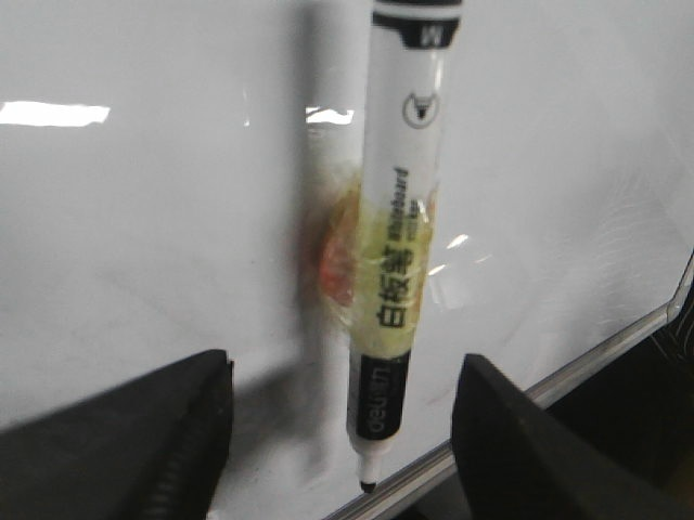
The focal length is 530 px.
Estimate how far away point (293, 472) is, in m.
0.161
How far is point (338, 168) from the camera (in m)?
0.124
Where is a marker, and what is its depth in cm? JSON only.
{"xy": [413, 31], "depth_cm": 8.2}
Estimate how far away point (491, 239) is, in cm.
18.8
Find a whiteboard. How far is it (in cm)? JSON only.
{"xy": [159, 235], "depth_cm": 10.1}
